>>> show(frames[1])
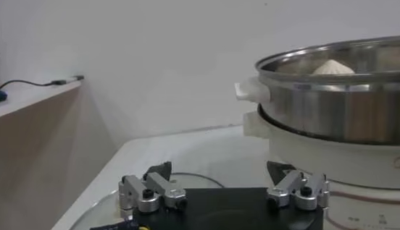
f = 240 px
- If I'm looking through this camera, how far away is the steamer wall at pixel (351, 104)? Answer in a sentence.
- The scene depth at the steamer wall at pixel (351, 104) is 22.5 cm.
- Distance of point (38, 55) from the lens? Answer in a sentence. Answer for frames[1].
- From where the picture was taken, point (38, 55) is about 69.4 cm away.
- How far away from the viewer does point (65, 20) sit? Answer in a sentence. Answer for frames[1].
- From where the picture was taken, point (65, 20) is about 65.3 cm away.
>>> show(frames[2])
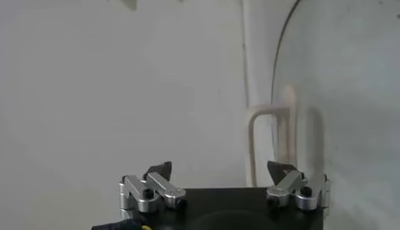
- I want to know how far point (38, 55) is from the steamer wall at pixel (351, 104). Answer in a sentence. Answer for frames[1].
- From point (38, 55) to the steamer wall at pixel (351, 104) it is 79.0 cm.
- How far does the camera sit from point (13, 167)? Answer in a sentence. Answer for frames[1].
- The range from the camera to point (13, 167) is 83.3 cm.
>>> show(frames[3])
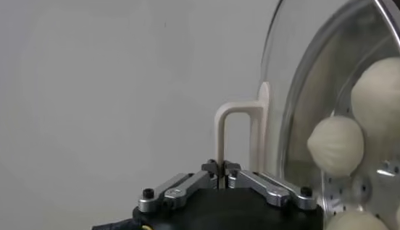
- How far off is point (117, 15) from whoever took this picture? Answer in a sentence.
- Along the camera's viewing axis, point (117, 15) is 52.5 cm out.
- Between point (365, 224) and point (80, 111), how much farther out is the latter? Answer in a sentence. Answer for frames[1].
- From the viewpoint, point (80, 111) is farther than point (365, 224) by approximately 48.6 cm.
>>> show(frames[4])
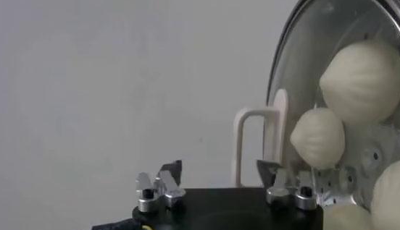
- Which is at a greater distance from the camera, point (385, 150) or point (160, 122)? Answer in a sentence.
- Checking point (385, 150) against point (160, 122), the farther from the camera turns out to be point (160, 122).
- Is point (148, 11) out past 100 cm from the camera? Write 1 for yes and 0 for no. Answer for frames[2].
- 0
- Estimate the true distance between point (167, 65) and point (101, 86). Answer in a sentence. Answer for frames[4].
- The distance separating point (167, 65) and point (101, 86) is roughly 15.8 cm.
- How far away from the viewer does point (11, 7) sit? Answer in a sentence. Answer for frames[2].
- In camera coordinates, point (11, 7) has a depth of 57.0 cm.
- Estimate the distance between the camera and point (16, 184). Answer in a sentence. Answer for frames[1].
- The camera is separated from point (16, 184) by 85.8 cm.
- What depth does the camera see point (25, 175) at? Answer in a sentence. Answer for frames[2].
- The image puts point (25, 175) at a depth of 62.7 cm.
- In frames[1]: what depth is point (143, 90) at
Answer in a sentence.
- The camera is separated from point (143, 90) by 70.5 cm.
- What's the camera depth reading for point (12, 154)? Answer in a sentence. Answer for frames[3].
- In camera coordinates, point (12, 154) has a depth of 58.5 cm.
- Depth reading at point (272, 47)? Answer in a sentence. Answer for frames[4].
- Point (272, 47) is at a depth of 51.9 cm.
